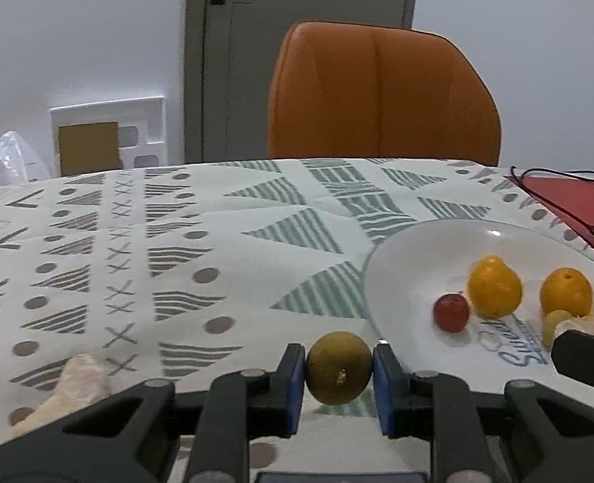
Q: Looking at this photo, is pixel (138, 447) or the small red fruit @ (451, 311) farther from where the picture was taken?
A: The small red fruit @ (451, 311)
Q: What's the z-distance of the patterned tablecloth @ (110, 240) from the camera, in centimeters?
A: 33.2 cm
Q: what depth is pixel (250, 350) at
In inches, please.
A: 9.7 in
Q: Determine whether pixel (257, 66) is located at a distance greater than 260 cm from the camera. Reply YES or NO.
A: NO
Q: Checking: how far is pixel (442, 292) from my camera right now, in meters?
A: 0.293 m
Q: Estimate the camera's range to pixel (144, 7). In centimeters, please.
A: 133.8 cm
